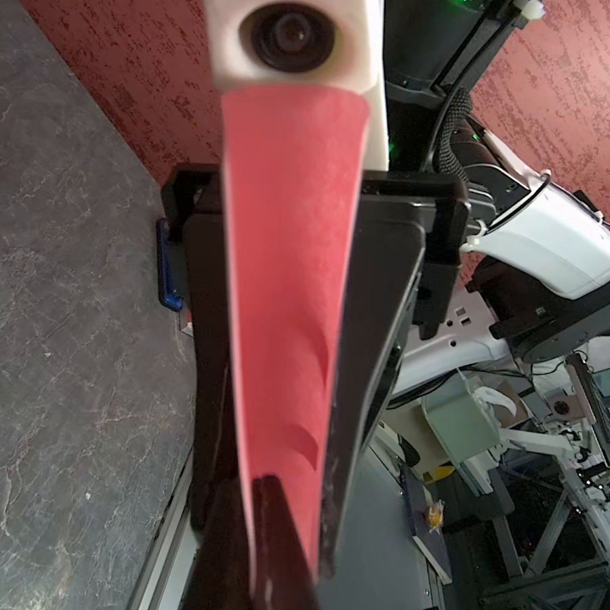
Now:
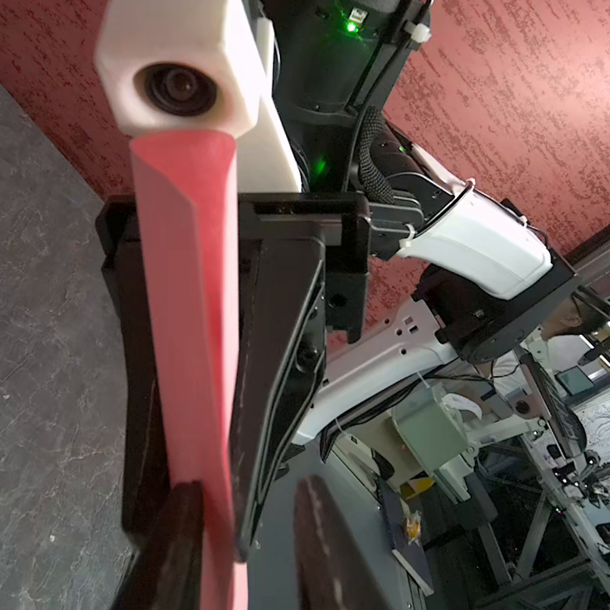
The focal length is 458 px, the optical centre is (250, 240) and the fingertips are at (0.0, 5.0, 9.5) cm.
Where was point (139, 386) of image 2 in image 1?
[213, 370]
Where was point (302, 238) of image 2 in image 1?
[398, 221]
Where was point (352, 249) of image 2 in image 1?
[443, 237]
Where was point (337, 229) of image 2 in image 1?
[430, 214]
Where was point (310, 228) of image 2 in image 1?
[406, 211]
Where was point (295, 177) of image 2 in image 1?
[383, 155]
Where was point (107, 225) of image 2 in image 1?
[174, 193]
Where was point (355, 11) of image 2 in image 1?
out of view
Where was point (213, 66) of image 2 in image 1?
[344, 7]
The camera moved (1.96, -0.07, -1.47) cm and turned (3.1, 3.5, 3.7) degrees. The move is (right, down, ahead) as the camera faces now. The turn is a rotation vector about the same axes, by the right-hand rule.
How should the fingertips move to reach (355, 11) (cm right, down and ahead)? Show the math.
Match in image 1: out of view, so can't triangulate
Depth ≈ 18.7 cm
Right of the camera ≈ 4.3 cm
Down from the camera ≈ -8.8 cm
From the fingertips = (right, down, depth) − fingertips = (4.3, -8.8, 18.7) − (0.0, 5.0, 9.5) = (4.3, -13.8, 9.2) cm
Would the fingertips close on that exact spot? no
